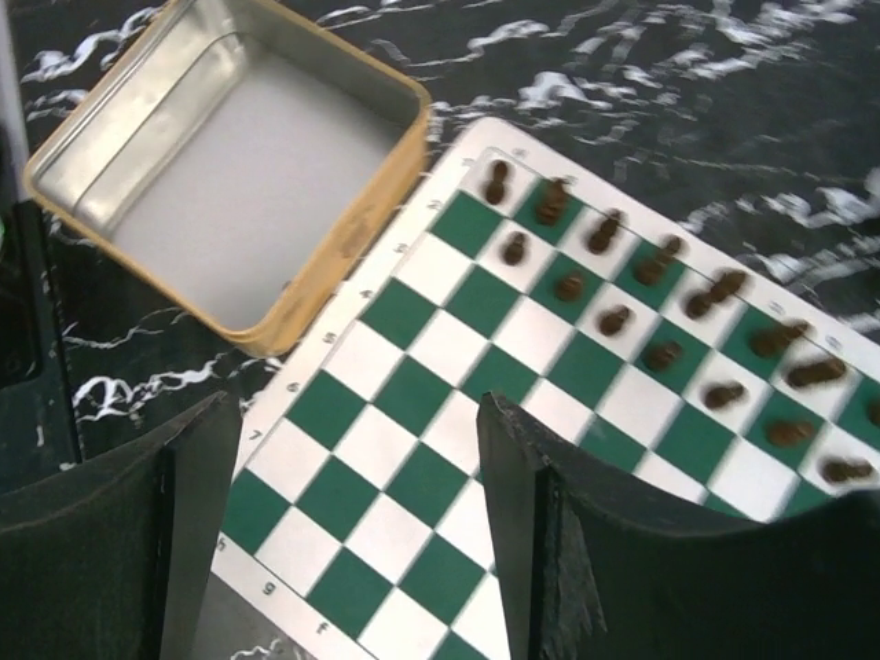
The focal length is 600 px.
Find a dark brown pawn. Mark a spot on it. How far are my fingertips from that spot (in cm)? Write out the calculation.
Where the fingertips would meet: at (354, 406), depth ≈ 14.9 cm
Dark brown pawn: at (820, 371), depth ≈ 32.2 cm
Ahead = object depth − fingertip depth = 32.2 − 14.9 = 17.3 cm
Right of the fingertips ≈ 24.5 cm
Down from the fingertips ≈ 0.2 cm
Total distance = √(ahead² + right² + down²) = √(17.3² + 24.5² + 0.2²) = 30.0 cm
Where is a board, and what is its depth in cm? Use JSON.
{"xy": [354, 553], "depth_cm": 33.9}
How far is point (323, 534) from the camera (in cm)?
34.2
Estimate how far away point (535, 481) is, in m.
0.092
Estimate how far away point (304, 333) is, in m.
0.374
